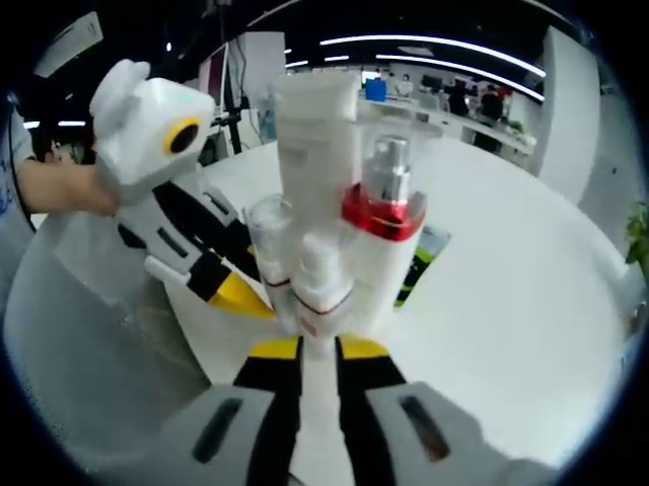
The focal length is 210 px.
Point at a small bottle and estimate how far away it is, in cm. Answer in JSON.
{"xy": [320, 284], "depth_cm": 9.8}
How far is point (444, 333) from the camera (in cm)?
16.1
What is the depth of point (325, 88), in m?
0.08
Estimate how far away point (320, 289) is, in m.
0.10
